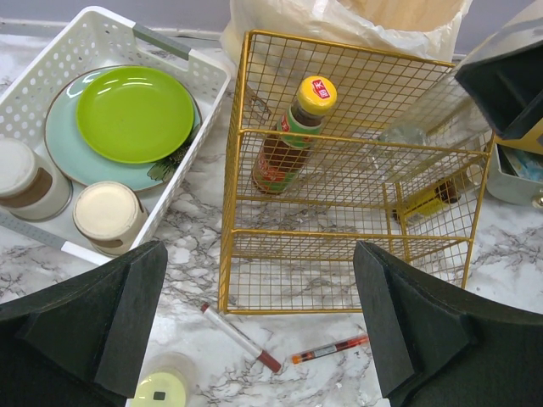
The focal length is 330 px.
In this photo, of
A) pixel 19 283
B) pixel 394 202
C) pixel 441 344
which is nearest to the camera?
pixel 441 344

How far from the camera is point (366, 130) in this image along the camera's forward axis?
41.7cm

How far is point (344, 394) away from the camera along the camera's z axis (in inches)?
16.58

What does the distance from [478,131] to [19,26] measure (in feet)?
2.104

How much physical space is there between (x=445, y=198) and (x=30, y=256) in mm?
517

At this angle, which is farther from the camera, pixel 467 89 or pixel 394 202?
pixel 394 202

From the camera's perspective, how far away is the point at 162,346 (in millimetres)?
396

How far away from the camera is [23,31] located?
0.499 m

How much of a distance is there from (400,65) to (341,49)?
0.201ft

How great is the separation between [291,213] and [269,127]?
12.9 centimetres

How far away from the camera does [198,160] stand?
0.482 m

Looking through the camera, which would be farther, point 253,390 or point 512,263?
point 512,263

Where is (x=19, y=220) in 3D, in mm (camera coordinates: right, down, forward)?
(-259, 13, 333)

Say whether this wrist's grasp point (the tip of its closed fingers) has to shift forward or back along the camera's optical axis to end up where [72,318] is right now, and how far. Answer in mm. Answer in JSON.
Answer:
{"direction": "back", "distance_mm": 70}

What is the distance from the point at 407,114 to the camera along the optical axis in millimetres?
331

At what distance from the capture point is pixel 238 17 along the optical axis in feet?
1.148

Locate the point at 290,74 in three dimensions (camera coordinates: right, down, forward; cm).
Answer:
(1.6, -13.0, 32.4)

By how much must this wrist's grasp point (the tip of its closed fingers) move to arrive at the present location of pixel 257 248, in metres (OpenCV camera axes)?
(-0.016, 0.036, 0.307)

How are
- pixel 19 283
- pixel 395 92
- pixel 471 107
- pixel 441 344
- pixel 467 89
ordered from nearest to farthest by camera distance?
pixel 441 344 < pixel 467 89 < pixel 471 107 < pixel 395 92 < pixel 19 283

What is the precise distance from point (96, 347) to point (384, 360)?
0.088 m

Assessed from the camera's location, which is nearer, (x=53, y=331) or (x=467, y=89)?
(x=53, y=331)

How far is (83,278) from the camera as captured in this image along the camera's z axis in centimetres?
9.7

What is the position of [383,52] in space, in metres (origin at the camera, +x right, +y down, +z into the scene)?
(0.096, -0.137, 0.292)

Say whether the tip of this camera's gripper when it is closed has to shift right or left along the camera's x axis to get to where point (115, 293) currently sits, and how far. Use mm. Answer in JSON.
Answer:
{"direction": "left", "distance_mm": 42}

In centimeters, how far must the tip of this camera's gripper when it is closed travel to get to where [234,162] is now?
15.7

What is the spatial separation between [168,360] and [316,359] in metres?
0.184

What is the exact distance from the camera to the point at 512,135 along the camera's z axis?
8.74 inches
